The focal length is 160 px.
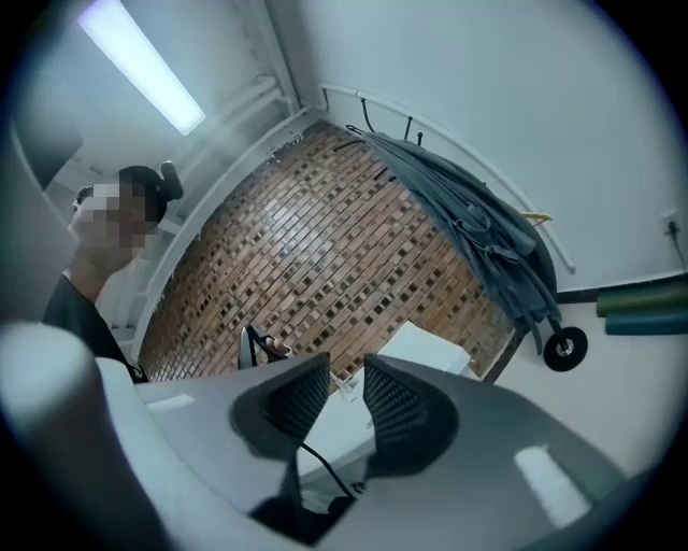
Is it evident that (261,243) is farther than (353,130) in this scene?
Yes

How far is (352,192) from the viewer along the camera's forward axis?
1.016 metres

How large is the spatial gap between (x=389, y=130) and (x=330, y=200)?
2.143 ft

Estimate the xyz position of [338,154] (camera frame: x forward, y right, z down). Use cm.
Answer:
(107.9, -5.5, -92.3)

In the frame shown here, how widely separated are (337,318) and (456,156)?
1164 mm

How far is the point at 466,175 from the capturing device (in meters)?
0.391

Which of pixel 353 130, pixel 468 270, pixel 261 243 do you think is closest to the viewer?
pixel 353 130

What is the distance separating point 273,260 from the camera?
991mm

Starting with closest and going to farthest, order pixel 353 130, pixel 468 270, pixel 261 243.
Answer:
pixel 353 130, pixel 468 270, pixel 261 243

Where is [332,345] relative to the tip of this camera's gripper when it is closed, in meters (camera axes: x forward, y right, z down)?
(0.782, -0.066, 0.361)

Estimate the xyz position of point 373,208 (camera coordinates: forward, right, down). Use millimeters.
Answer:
(986, 181, -424)

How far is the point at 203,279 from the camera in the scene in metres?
1.024

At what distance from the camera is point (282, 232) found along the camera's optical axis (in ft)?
3.326

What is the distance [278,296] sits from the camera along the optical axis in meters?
0.955

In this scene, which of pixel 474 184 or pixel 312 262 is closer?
pixel 474 184

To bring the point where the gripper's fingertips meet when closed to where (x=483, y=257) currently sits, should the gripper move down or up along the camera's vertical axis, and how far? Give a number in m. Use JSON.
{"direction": "up", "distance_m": 0.110}

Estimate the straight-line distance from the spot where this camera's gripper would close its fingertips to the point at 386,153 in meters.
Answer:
0.615

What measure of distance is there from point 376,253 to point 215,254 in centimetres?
118.7

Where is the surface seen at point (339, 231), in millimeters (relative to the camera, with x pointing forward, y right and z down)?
(981, -38, -263)

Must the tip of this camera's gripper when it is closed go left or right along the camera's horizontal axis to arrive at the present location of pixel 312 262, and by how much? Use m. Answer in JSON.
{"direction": "left", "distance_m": 0.193}

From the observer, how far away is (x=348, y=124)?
1052mm

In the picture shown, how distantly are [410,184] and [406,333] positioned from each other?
693mm

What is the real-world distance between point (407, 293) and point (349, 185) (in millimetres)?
800

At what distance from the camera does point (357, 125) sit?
1.009 meters

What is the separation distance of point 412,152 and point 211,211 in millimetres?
1534

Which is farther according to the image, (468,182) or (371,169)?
(371,169)

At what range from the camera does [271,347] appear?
0.259 metres
